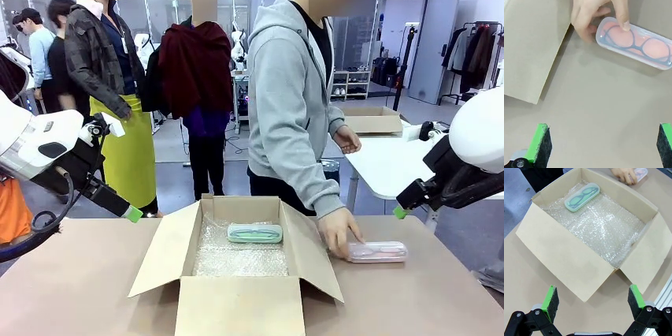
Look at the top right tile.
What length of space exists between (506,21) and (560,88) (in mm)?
165

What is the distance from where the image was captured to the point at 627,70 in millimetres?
371

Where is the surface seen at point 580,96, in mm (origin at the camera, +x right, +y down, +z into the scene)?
(-16, 24, 379)

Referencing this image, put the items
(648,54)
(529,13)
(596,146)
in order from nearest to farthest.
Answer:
(529,13) < (648,54) < (596,146)

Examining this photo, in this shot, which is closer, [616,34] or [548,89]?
[616,34]

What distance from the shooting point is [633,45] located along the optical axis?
0.349 meters

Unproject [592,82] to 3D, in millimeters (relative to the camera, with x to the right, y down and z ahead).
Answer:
(9, -2, 377)

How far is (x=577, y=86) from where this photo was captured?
1.248 ft

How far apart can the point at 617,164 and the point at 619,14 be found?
0.290 m

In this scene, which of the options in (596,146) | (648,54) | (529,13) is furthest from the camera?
(596,146)

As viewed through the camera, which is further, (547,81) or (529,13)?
(547,81)

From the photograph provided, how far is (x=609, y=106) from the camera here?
37.3cm

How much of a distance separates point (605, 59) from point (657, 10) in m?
0.155

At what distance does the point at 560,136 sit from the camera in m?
0.382

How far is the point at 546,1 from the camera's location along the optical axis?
33.0 cm

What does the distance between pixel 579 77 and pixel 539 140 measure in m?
0.260

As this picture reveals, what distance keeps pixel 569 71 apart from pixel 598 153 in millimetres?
176

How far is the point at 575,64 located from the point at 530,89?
102 mm

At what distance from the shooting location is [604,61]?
0.376m

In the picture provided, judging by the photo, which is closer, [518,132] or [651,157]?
[651,157]

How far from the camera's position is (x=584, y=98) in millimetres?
378

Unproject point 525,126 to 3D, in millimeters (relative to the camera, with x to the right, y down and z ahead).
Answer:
(-135, 91, 391)

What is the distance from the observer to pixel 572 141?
37.9cm
